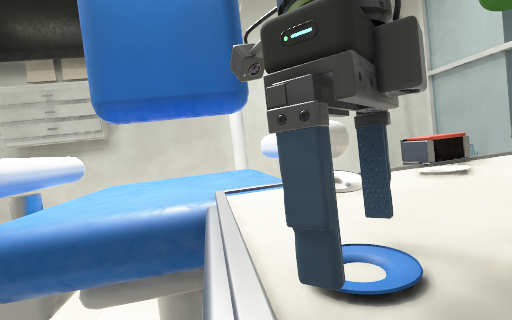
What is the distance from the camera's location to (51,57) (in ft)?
10.014

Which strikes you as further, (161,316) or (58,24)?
(58,24)

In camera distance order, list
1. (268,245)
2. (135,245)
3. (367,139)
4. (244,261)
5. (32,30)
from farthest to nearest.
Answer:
1. (32,30)
2. (135,245)
3. (268,245)
4. (367,139)
5. (244,261)

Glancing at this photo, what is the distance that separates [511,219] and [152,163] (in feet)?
11.561

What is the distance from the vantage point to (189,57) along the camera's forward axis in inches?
45.59

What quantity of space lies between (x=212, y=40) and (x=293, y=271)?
1.146 metres

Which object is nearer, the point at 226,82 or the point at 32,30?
the point at 226,82

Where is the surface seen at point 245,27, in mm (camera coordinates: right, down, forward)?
(-132, -1670, 3594)

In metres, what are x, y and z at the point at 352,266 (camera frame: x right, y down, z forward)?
(0.066, 0.073, 0.195)

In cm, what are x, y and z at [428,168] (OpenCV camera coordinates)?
(34.8, 1.7, 57.5)

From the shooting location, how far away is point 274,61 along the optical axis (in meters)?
0.143

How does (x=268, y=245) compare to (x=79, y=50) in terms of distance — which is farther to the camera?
(x=79, y=50)

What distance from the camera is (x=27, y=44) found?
9.939 ft

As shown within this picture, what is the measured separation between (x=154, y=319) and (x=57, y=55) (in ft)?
9.635

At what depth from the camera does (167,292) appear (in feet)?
2.211

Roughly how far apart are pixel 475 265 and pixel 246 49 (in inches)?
8.73

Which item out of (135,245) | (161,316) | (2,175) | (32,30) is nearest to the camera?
(135,245)

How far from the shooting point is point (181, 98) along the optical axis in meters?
1.161

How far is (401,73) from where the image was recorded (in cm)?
14.7

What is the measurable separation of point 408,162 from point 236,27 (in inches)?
35.05

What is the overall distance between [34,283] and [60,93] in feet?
10.826

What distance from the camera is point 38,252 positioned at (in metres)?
0.456

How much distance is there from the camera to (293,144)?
4.96 inches
